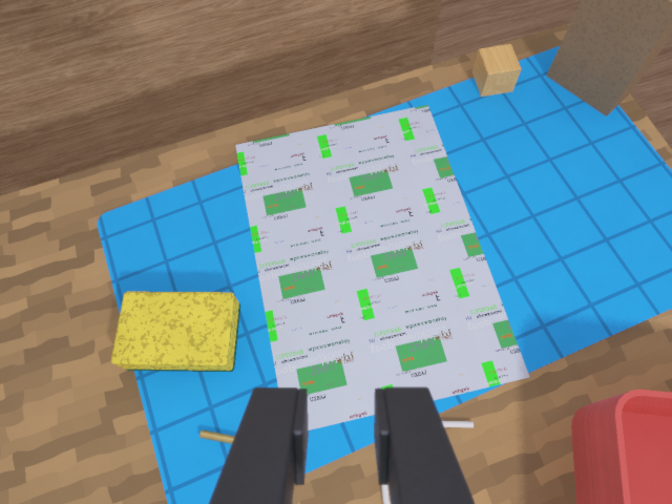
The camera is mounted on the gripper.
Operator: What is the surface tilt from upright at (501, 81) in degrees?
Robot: 0
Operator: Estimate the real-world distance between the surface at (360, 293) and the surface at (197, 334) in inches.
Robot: 5.8
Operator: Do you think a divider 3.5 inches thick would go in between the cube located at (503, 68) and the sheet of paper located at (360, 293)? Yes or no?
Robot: no
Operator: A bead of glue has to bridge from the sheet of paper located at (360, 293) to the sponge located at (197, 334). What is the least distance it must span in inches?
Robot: 0.8
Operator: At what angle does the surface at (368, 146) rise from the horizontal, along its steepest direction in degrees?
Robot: 0
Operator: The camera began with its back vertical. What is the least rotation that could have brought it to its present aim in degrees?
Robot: 66
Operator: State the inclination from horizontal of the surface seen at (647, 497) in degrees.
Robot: 0
